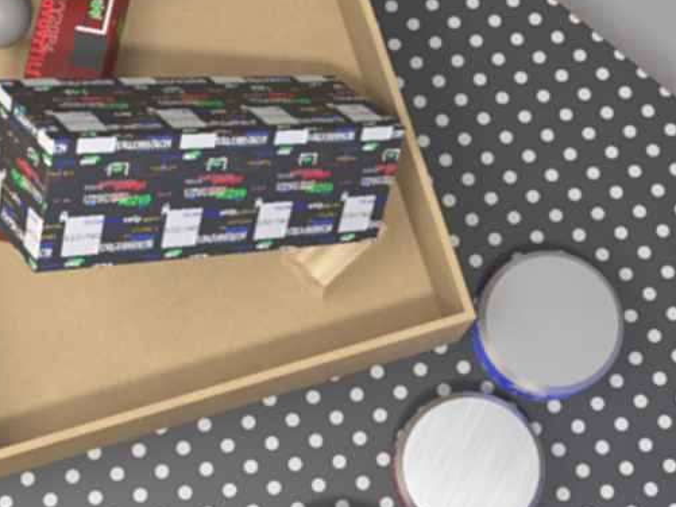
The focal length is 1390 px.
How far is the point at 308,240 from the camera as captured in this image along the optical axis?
29.86 inches

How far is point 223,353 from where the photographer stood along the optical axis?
0.82 m

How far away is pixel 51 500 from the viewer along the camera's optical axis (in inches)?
31.53

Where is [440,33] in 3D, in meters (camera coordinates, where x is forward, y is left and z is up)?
(0.885, -0.065, 0.140)

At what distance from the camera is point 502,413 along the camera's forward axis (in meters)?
0.79

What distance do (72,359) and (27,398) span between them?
0.113 feet

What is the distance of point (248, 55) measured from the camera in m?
0.87

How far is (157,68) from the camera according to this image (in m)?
0.86

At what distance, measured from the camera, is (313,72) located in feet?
2.86

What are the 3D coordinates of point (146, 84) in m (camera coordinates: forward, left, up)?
(0.729, 0.101, 0.089)

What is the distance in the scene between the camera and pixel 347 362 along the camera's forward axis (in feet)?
2.56

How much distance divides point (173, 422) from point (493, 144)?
10.33 inches
